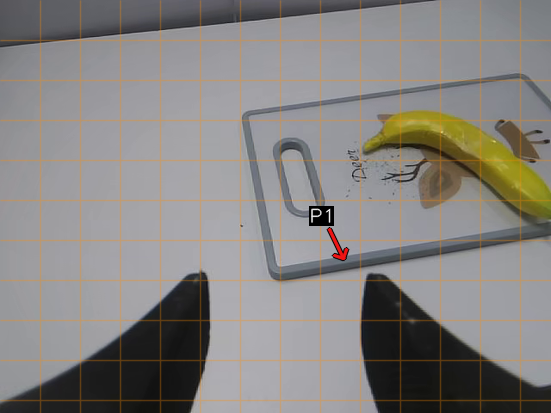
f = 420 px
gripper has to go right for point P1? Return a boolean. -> true
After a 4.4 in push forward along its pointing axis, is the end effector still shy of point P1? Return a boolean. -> true
